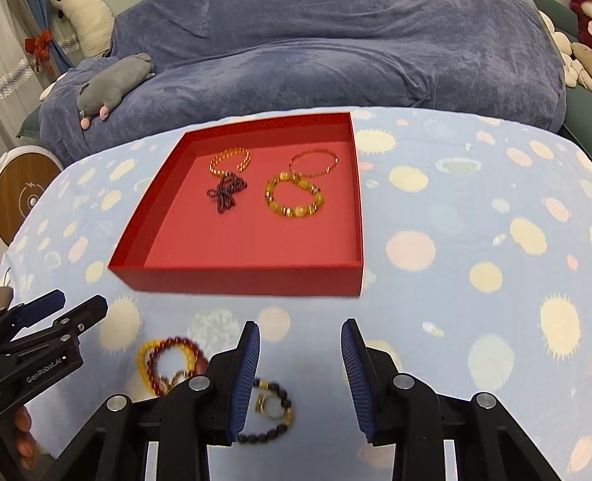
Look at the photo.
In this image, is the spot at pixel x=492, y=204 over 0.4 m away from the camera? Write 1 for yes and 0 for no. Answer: 0
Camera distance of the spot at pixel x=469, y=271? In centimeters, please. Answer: Around 22.6 cm.
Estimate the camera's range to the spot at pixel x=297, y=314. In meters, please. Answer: It's 0.231 m away.
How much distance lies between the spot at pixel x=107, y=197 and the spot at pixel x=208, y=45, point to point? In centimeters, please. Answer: That's roughly 108.2 cm.
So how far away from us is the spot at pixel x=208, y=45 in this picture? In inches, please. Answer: Estimated at 41.9 in.
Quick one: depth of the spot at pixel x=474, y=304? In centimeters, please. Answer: Depth: 20.5 cm.
